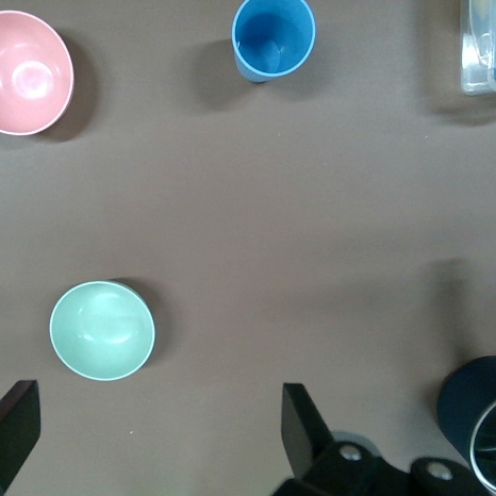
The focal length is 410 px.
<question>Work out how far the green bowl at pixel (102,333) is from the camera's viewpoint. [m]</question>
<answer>0.579</answer>
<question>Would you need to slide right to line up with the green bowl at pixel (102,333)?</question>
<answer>No</answer>
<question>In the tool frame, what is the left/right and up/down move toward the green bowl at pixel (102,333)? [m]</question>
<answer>0.111 left; 0.116 down</answer>
